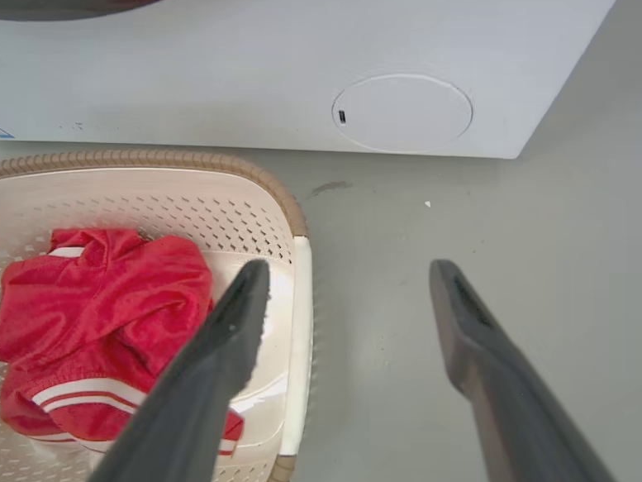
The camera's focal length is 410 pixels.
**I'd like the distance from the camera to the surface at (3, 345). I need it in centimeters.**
31.4 centimeters

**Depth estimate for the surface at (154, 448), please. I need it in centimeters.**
6.7 centimeters

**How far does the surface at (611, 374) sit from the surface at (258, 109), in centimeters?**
39.2 centimeters

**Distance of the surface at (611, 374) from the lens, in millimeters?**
341 millimeters

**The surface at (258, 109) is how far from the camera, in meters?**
0.374 meters

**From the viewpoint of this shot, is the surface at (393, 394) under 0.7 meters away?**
yes

